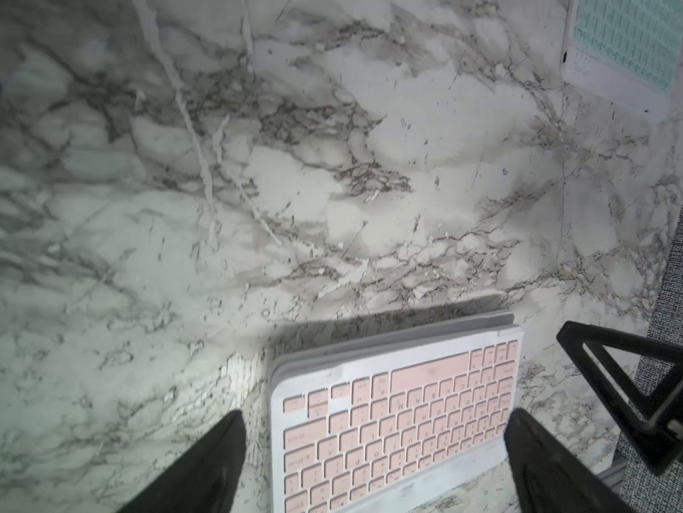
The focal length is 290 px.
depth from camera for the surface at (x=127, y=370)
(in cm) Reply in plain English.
Looks like 18.3 cm.
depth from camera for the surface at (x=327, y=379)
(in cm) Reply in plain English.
Looks like 20.3 cm.
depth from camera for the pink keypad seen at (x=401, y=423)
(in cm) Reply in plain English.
Looks like 23.8 cm.
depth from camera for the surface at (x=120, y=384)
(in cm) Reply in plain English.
Looks like 18.3 cm.
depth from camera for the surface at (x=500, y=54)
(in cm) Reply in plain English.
Looks like 24.5 cm.
